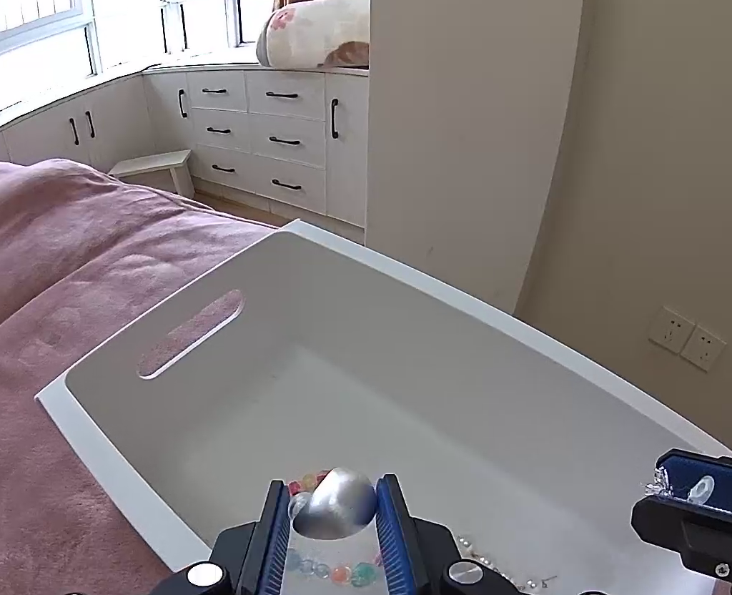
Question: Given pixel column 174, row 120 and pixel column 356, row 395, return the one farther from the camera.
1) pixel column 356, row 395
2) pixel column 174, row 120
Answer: 2)

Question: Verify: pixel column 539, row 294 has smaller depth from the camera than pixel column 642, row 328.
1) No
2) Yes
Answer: 1)

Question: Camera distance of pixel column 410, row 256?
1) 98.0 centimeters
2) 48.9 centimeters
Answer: 1)

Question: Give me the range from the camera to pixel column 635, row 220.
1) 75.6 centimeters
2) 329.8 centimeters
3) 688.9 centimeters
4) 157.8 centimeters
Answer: 1)

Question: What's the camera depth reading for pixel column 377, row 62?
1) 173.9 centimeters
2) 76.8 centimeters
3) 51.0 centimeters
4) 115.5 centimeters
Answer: 2)

